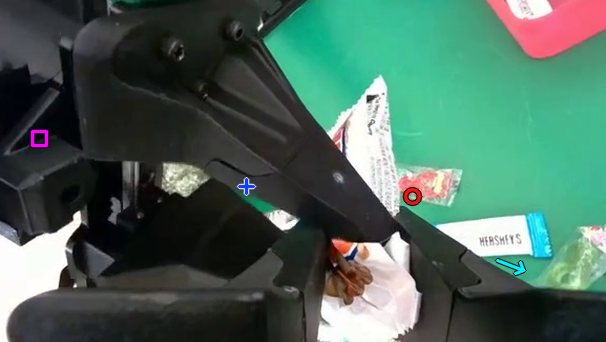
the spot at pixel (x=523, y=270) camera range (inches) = 10.2
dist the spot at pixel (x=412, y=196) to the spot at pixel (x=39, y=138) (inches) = 11.8
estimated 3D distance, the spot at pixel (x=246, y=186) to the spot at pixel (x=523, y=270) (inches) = 10.4
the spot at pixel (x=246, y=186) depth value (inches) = 3.6
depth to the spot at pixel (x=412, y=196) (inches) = 13.2
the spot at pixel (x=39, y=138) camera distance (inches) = 4.0
